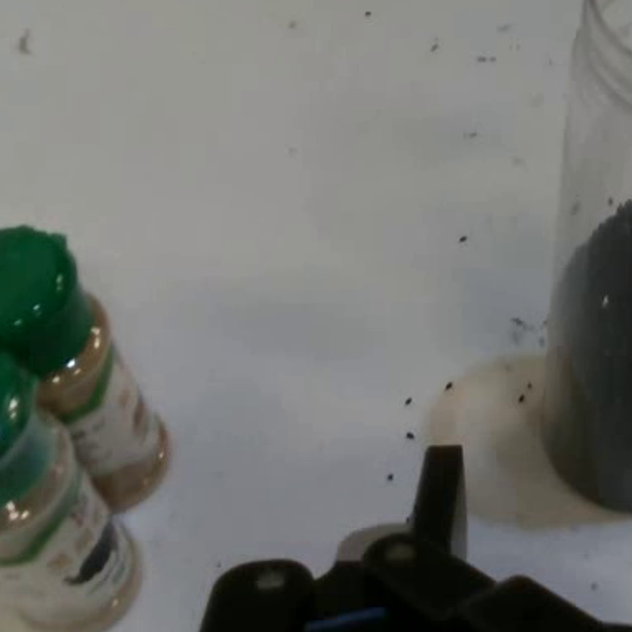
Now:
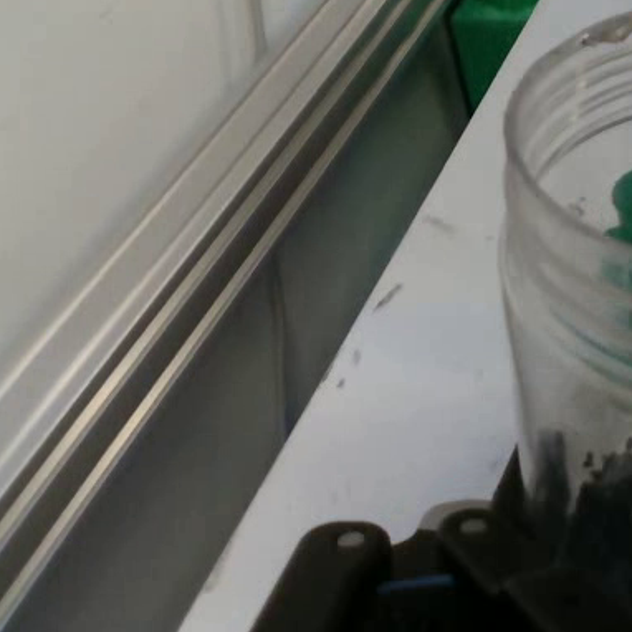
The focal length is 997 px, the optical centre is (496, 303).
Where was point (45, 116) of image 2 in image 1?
out of view
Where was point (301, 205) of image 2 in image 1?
out of view
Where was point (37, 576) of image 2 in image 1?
out of view
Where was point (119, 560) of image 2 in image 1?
out of view
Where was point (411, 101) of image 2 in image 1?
out of view
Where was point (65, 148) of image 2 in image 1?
out of view
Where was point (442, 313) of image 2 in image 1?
out of view
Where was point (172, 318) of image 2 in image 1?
out of view
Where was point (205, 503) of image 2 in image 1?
out of view
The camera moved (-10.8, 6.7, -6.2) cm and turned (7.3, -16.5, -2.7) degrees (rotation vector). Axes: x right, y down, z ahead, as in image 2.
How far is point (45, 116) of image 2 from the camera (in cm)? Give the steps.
Match in image 1: out of view, so can't triangulate
Depth by eye ≈ 56.3 cm
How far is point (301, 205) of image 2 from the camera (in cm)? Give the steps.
Match in image 1: out of view, so can't triangulate
Depth by eye ≈ 65.7 cm
